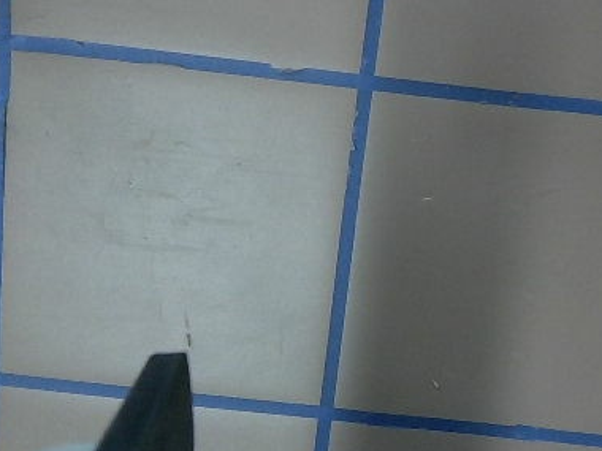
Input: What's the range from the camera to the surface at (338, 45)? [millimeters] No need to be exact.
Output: 479 mm.
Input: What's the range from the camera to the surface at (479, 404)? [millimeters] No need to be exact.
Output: 530 mm.
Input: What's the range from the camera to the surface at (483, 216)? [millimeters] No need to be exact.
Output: 499 mm.
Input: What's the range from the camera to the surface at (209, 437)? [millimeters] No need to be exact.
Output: 550 mm.
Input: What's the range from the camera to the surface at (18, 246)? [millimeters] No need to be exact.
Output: 526 mm.
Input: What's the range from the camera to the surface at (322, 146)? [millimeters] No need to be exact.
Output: 495 mm.
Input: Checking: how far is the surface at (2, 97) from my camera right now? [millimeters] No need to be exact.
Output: 503 mm.
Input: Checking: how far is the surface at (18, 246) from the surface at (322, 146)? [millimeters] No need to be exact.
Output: 220 mm.
